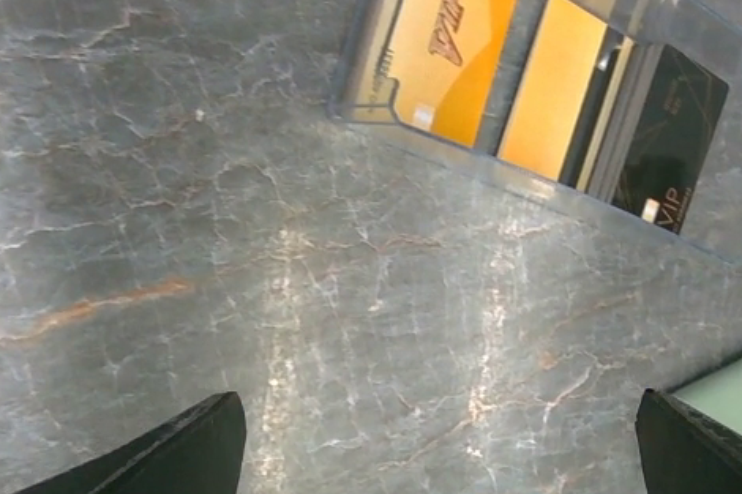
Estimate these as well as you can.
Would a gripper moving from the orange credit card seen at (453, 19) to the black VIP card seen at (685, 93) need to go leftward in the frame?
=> no
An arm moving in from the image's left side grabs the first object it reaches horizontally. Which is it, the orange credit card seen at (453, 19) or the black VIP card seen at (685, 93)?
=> the orange credit card
